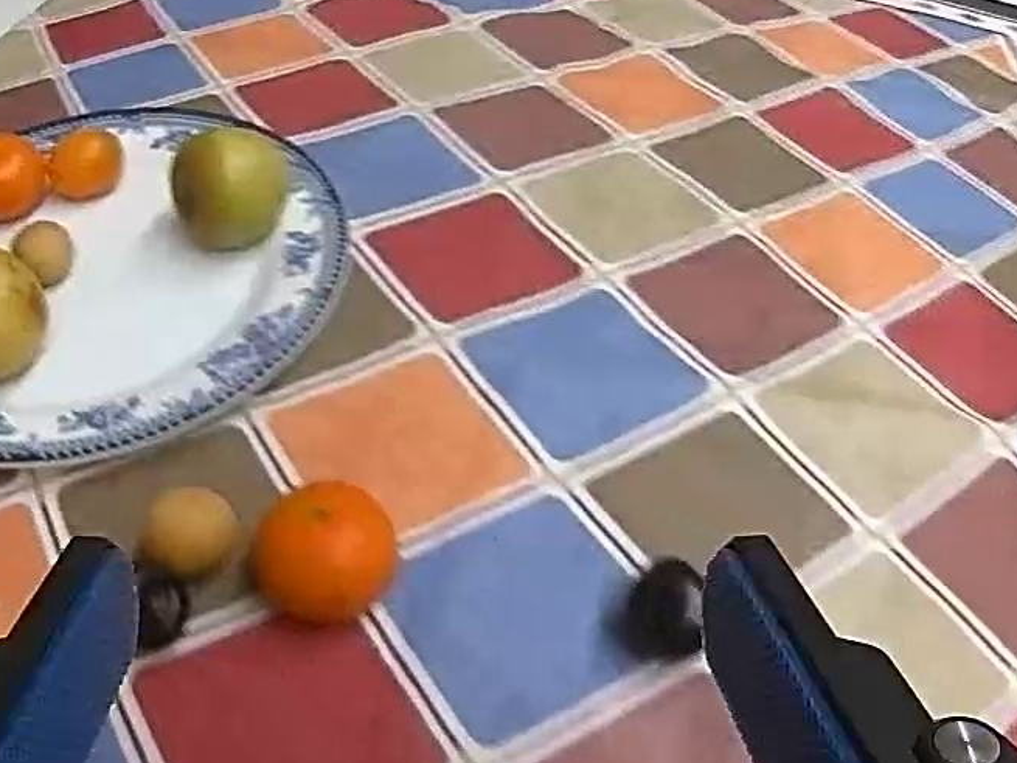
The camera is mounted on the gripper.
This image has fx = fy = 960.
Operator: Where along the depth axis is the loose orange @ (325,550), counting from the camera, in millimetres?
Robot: 246mm.
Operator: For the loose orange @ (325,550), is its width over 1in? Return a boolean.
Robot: True
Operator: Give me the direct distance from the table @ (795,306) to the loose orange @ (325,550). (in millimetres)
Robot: 220mm.
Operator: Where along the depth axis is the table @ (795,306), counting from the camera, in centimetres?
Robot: 36.3cm.
